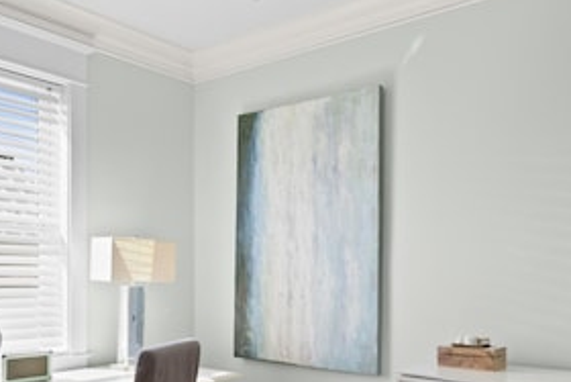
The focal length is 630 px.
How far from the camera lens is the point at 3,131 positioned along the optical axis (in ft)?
10.4

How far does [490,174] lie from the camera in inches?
114

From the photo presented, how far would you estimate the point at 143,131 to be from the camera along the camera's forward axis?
12.5 feet

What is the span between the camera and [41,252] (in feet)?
10.6

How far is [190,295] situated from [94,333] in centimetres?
76

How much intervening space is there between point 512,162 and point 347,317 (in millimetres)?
1105

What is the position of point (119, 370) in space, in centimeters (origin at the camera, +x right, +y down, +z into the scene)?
(-88, 95, 321)

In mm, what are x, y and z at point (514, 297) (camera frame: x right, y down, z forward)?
(1011, 474, 2745)

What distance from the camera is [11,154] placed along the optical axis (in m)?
3.18

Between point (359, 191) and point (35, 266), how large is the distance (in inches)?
67.4

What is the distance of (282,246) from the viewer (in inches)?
139

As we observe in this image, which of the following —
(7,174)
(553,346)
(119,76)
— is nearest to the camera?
(553,346)

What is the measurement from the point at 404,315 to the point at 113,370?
1.55 m

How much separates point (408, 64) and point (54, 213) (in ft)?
6.46

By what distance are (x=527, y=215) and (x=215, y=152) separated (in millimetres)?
1974

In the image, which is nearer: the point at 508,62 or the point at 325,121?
the point at 508,62

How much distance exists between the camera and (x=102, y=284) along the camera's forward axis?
346 cm

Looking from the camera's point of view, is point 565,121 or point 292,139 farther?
point 292,139

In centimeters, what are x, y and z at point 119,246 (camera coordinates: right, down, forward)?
(-86, 29, 324)

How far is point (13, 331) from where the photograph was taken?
3068mm

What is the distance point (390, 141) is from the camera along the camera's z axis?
3252 millimetres

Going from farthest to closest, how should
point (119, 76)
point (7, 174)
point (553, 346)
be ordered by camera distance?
point (119, 76), point (7, 174), point (553, 346)
